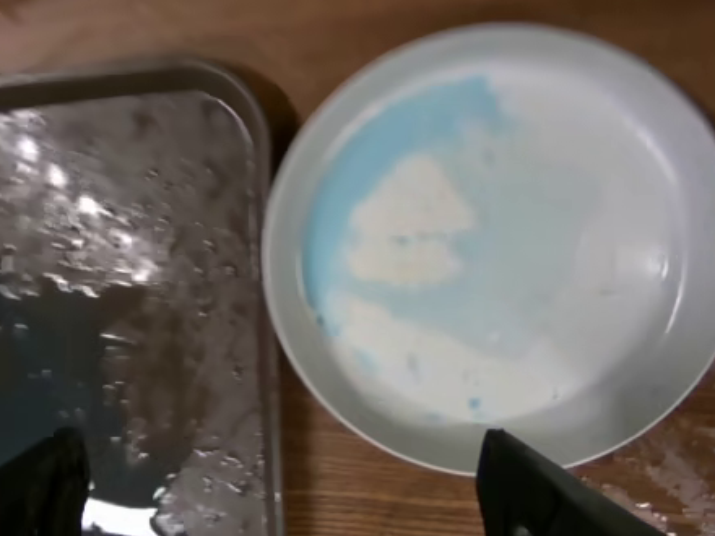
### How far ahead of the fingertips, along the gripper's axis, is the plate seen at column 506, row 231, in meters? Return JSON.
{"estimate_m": 0.148}

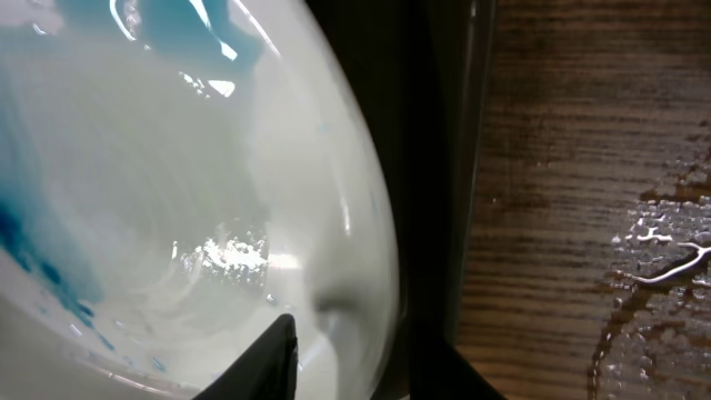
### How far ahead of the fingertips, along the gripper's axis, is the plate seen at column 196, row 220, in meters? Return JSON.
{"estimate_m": 0.021}

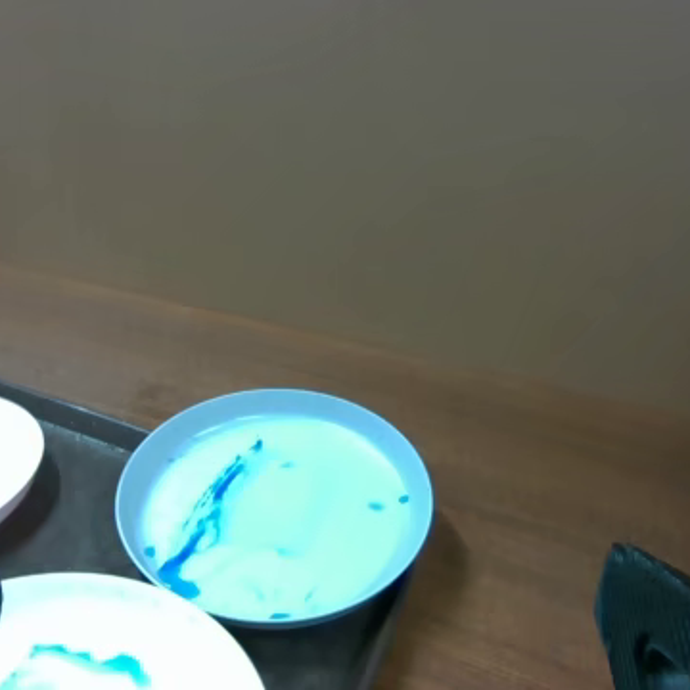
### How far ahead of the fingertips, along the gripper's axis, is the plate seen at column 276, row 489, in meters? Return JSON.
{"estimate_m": 0.243}

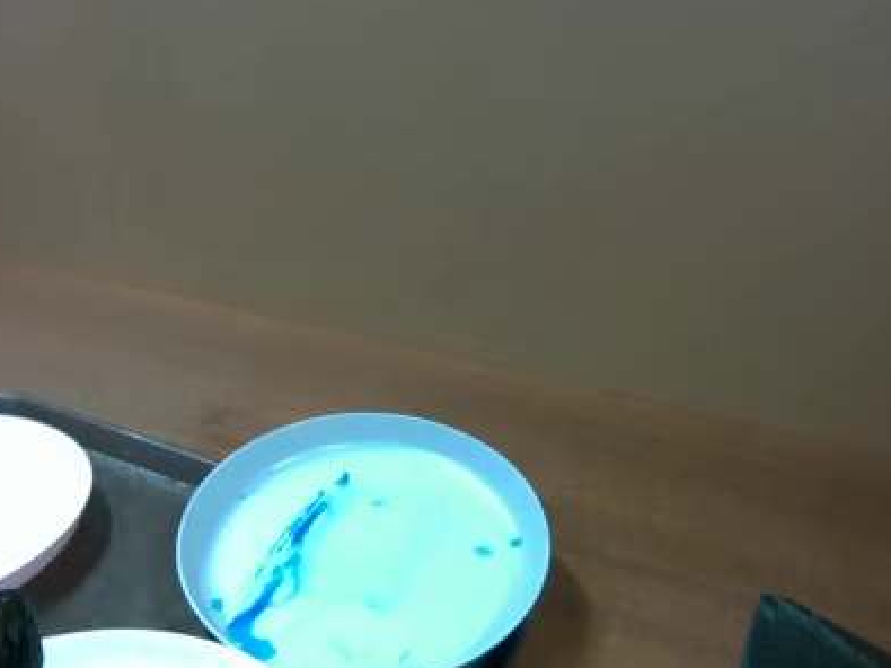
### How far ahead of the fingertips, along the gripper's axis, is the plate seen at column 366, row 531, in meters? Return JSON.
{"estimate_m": 0.243}

